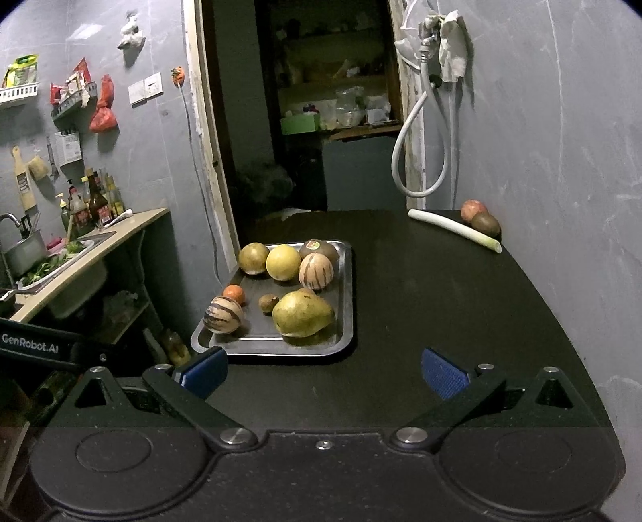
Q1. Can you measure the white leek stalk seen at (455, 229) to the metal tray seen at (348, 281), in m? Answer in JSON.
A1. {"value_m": 0.289}

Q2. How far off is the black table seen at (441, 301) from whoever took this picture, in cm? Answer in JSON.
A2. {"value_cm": 39.7}

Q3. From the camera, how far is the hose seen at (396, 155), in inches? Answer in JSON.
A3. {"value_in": 30.7}

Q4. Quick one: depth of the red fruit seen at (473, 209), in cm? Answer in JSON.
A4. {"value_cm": 58.7}

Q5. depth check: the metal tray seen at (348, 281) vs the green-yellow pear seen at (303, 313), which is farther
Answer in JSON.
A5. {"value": "metal tray"}

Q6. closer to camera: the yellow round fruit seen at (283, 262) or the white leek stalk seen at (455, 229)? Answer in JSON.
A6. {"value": "yellow round fruit"}

